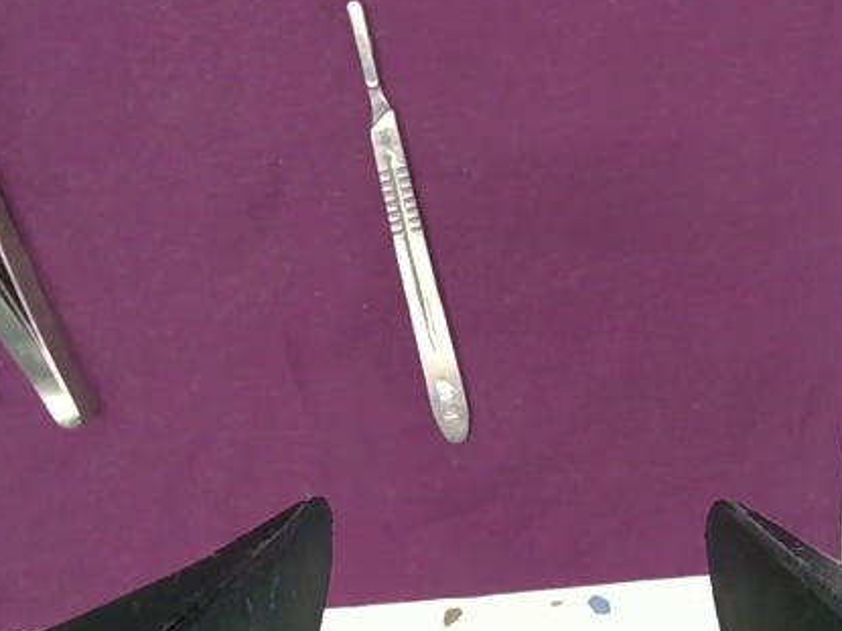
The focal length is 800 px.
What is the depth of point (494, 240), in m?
0.247
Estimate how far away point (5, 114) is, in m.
0.237
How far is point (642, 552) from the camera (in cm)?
28.9
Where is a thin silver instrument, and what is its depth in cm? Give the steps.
Location: (449, 400)
Opposite edges: (357, 3), (457, 442)
Size in pixels = √((457 - 357)² + (442 - 3)²) = 450 px
Physical size ≈ 13.6 cm
Depth = focal length × physical size / size in pixels = 800 × 13.6 / 450 = 24.2 cm
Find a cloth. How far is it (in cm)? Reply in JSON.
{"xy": [623, 98], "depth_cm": 22.9}
